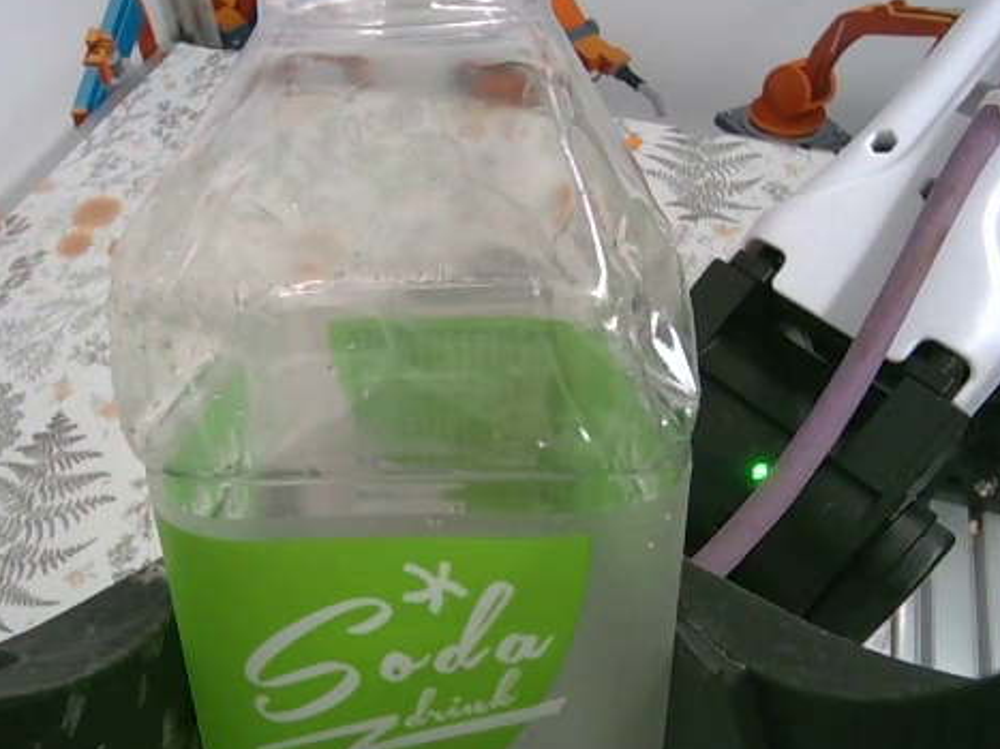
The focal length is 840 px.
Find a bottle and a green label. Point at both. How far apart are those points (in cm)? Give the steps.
Bottle: at (405, 379), depth: about 7.0 cm
Green label: at (367, 673), depth: about 7.5 cm
Difference in the image plane: about 2.6 cm
Depth difference = 7.5 - 7.0 = 0.5 cm
Straight-line distance = sqrt(difference in the image plane^2 + depth difference^2) = sqrt(2.6^2 + 0.5^2) = 2.6 cm
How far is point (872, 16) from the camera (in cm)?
69.5
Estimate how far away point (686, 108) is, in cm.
81.2
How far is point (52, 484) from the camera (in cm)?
53.3
